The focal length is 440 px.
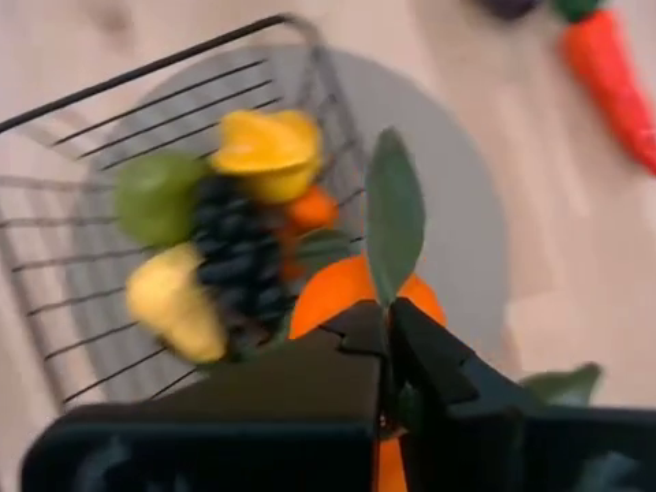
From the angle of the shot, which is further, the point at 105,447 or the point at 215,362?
the point at 215,362

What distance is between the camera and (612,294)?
37.6cm

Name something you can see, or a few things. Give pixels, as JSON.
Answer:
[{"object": "orange tangerine", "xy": [335, 304]}]

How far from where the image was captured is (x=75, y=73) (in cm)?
38.7

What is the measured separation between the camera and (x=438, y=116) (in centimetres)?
37.7

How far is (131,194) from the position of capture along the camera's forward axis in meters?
0.305

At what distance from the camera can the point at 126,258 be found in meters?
0.385

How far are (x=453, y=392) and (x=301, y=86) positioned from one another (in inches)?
13.99

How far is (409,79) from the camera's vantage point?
378mm

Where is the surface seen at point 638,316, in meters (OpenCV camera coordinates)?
(0.267, 0.060, 0.376)

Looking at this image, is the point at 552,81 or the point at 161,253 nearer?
the point at 161,253

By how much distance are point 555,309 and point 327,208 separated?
0.216 meters

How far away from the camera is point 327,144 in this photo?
378mm

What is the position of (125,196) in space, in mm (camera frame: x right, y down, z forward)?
(-143, -35, 310)

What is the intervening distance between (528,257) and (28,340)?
0.447 m

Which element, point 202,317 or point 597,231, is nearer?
point 202,317

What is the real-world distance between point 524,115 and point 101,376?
432 mm

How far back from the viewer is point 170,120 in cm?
37.9
